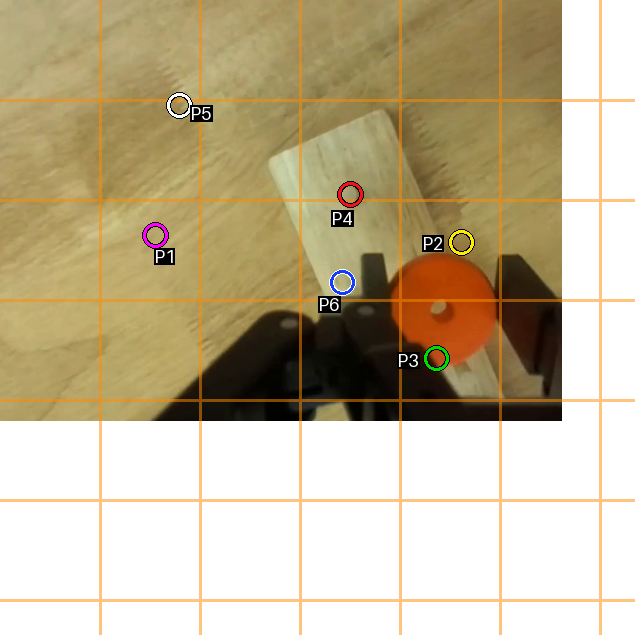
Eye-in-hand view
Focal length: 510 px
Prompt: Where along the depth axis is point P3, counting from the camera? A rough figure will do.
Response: Approximately 155 mm.

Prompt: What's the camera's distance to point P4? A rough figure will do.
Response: I'd estimate 210 mm.

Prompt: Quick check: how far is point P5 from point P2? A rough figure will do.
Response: Roughly 138 mm.

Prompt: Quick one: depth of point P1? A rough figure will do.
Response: 235 mm from the camera.

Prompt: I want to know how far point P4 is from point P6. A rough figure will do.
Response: Roughly 37 mm in a straight line.

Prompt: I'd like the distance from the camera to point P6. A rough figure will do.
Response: Its depth is about 212 mm.

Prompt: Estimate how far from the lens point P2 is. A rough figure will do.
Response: I'd estimate 216 mm.

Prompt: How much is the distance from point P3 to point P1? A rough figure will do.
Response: About 136 mm apart.

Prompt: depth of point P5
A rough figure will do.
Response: Approximately 231 mm.

